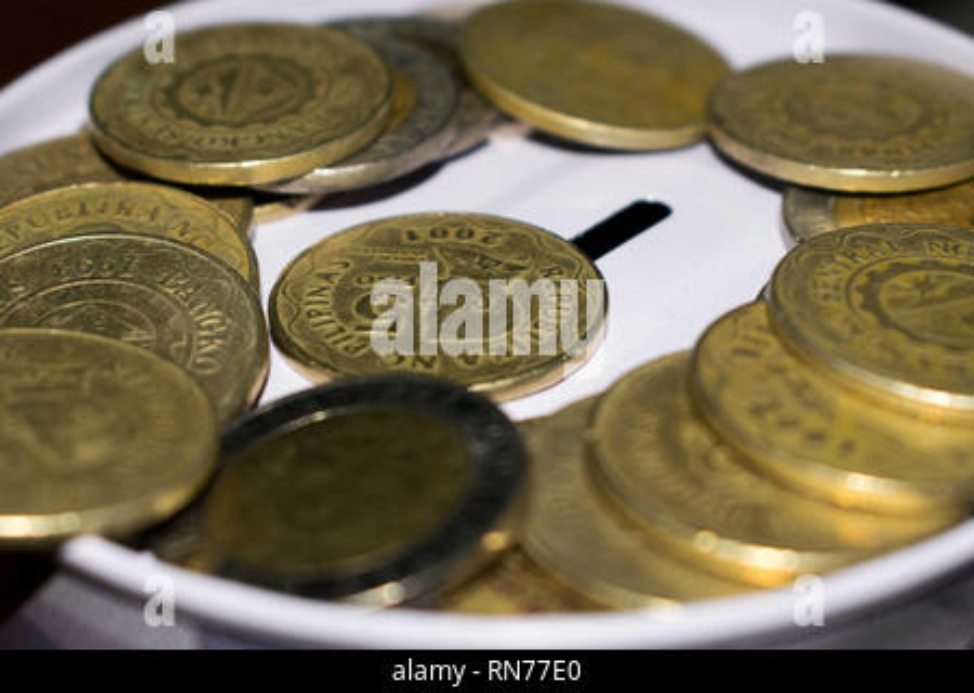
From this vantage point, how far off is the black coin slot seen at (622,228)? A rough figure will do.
Approx. 0.16 metres.

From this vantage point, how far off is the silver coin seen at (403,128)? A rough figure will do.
Approx. 0.15 metres.

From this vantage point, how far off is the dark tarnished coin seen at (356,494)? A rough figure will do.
Approx. 0.12 metres.

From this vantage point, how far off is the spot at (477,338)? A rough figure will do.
Approx. 0.13 metres.

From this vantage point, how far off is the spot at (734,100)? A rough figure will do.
Approx. 0.16 metres.

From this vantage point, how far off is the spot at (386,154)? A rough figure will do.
Approx. 0.15 metres.

